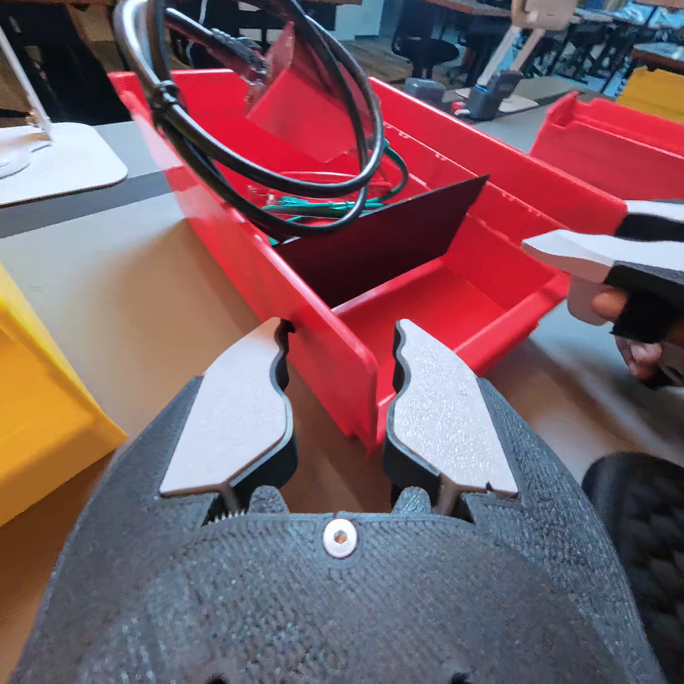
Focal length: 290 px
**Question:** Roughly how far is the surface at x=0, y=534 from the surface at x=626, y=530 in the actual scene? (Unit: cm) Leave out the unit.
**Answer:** 29.8

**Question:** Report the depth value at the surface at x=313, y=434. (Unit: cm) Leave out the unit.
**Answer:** 17.4

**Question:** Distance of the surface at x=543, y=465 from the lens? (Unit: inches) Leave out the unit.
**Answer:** 2.6

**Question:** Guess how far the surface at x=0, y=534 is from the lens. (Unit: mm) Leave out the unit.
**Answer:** 128

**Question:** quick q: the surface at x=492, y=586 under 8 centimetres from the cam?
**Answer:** Yes.

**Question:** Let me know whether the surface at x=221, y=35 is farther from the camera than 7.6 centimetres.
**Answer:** Yes.

